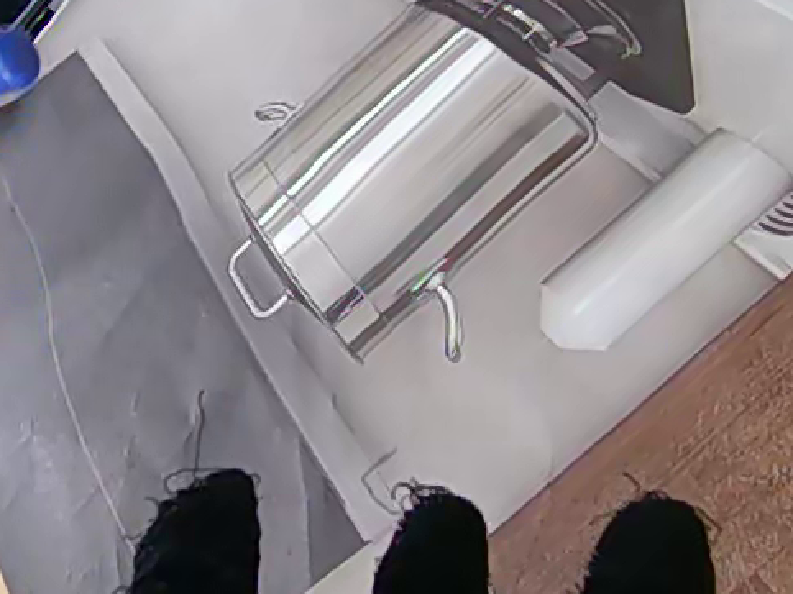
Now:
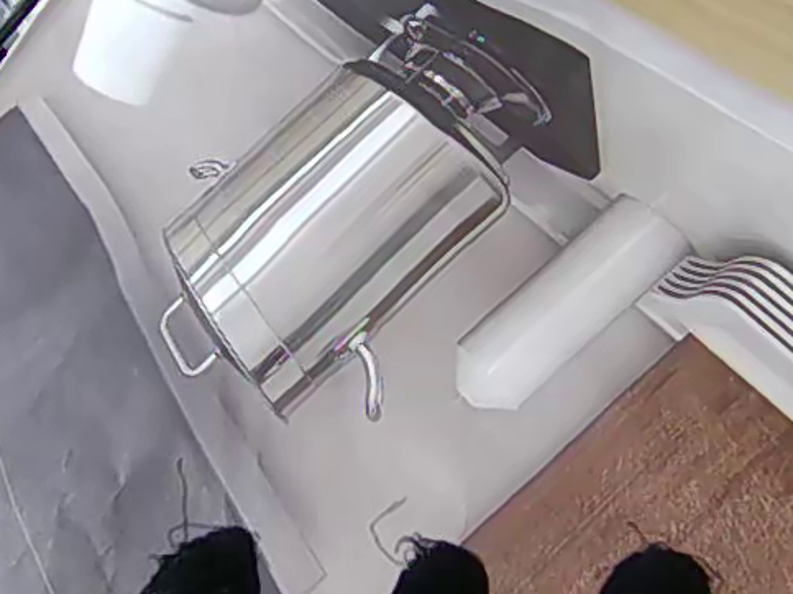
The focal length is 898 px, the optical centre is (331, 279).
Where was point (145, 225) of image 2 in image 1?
[210, 168]
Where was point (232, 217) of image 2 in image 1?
[301, 157]
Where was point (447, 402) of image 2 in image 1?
[531, 343]
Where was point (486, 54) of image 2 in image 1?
out of view
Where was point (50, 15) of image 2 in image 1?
out of view
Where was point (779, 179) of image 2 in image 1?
out of view
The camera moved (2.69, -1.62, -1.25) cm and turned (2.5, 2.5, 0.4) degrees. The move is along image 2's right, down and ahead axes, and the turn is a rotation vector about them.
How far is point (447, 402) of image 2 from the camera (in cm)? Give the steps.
Same point in image 1: (531, 343)
Lens distortion: small
With the camera's turn undone = (531, 343) rotated by (-2.5, -2.5, -0.4) degrees = (492, 381)
Shift in x = 492 - 447 = 45 px
Pixels from centre = 492 - 331 = 161 px
Depth = (focal length * move right - pixels from centre * move ahead) / shift = (898 * 2.69 - 161 * (-1.25)) / 45 = (2415.62 - (-201.25)) / 45 = 2616.87 / 45 = 58.2 cm
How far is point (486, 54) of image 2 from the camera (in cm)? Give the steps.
Same point in image 1: out of view, so can't triangulate
Depth ~ 70.4 cm
